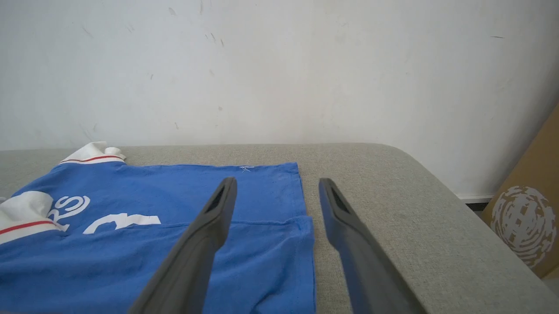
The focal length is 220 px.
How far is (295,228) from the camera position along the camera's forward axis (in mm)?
257

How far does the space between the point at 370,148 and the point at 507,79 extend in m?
0.439

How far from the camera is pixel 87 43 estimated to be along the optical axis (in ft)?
1.529

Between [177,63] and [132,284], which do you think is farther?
[177,63]

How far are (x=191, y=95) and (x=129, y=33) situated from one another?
0.581 ft

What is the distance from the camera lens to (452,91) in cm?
54.6

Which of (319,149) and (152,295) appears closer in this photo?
(152,295)

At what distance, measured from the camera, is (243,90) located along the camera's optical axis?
53.4cm

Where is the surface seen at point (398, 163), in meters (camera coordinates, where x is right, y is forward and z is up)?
(0.234, 0.414, -0.014)

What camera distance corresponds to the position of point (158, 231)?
9.83 inches

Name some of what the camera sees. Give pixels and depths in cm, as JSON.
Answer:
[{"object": "white wall", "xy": [279, 65], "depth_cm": 50.4}]

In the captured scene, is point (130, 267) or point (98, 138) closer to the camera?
point (130, 267)

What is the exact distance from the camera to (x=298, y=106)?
56.1 centimetres

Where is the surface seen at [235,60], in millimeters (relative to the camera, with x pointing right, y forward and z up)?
(-99, 496, 222)

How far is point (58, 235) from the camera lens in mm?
228

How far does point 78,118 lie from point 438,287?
0.814m

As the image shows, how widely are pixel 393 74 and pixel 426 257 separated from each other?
44.0 cm

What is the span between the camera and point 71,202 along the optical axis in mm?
268
